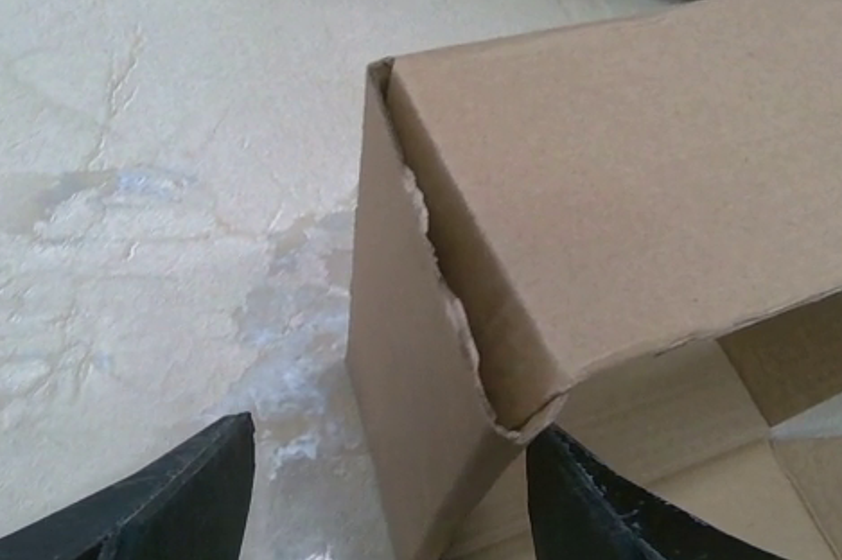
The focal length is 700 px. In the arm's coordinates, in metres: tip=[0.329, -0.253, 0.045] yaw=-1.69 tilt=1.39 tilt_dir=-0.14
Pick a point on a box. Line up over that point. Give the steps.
Box: pixel (622, 216)
Where the gripper would land: (389, 437)
Error right in the picture: about 0.024 m
Error up in the picture: about 0.006 m
Picture right, in the arm's axes = (cos(yaw), sin(yaw)) = (cos(-1.69), sin(-1.69)) = (-0.119, -0.993)
Picture up, in the arm's axes = (-sin(yaw), cos(yaw)) = (0.993, -0.119)
Move = error right * picture right + error up * picture up = 0.024 * (-0.119, -0.993) + 0.006 * (0.993, -0.119) = (0.003, -0.025) m
Target = tip + move = (0.329, -0.253) + (0.003, -0.025) = (0.332, -0.278) m
Length of the move = sqrt(0.003^2 + (-0.025)^2) = 0.025 m
Lined up before moving (within 0.02 m)? 0.025 >= 0.02, so no
